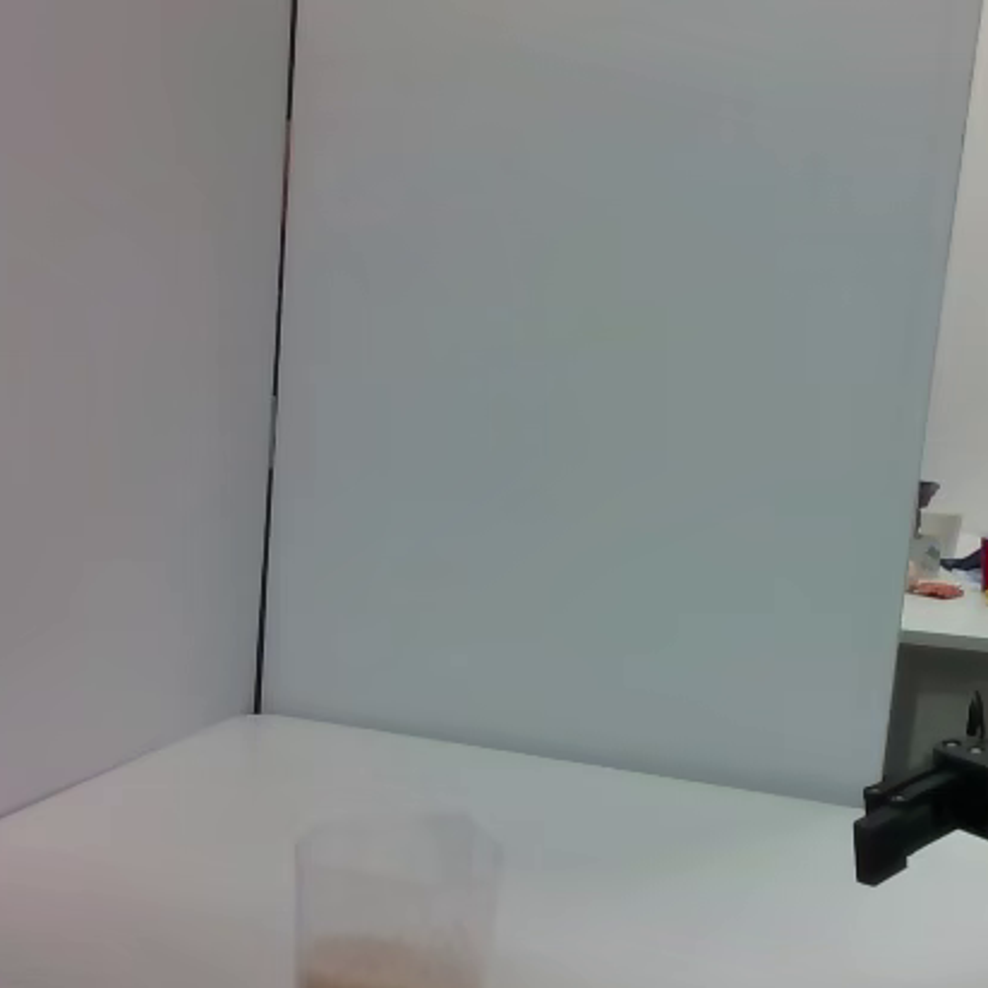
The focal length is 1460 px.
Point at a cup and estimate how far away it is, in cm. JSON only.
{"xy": [394, 888], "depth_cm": 47.1}
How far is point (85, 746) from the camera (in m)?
0.772
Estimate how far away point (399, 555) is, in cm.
91.1
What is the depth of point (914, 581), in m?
2.062
